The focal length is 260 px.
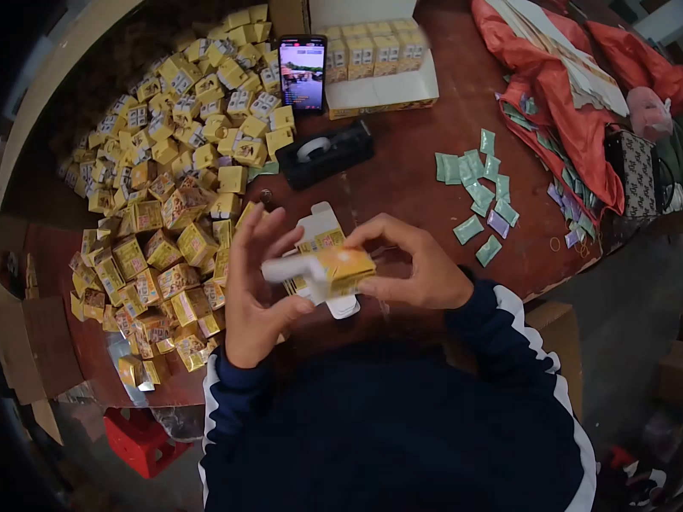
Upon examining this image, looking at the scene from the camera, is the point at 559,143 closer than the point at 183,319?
No

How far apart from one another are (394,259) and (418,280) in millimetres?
70

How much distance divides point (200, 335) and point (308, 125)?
40.5 cm

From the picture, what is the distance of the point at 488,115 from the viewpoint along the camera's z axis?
42.8cm

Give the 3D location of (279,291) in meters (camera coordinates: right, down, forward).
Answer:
(-0.100, 0.056, 0.407)

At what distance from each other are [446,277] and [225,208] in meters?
0.340

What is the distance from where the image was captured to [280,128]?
39.1 centimetres

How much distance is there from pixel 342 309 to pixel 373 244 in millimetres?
129

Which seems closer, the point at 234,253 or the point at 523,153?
the point at 234,253

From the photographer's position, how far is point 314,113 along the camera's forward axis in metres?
0.432

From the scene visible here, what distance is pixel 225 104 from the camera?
422mm

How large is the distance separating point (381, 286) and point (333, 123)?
33.5cm

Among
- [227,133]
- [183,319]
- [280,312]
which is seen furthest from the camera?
[227,133]

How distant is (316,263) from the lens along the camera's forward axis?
0.246 meters

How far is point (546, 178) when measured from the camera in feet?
1.380

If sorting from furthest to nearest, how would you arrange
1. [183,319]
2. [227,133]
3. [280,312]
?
1. [227,133]
2. [183,319]
3. [280,312]

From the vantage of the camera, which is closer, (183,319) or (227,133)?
(183,319)

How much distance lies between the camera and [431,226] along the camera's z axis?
0.421m

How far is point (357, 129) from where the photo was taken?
1.244 ft

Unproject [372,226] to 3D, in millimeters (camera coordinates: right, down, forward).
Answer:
(30, -28, 255)

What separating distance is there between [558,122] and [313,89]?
494 millimetres

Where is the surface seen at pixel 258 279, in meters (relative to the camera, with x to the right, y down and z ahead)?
(-0.090, 0.025, 0.271)

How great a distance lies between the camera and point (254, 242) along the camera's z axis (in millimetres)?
267
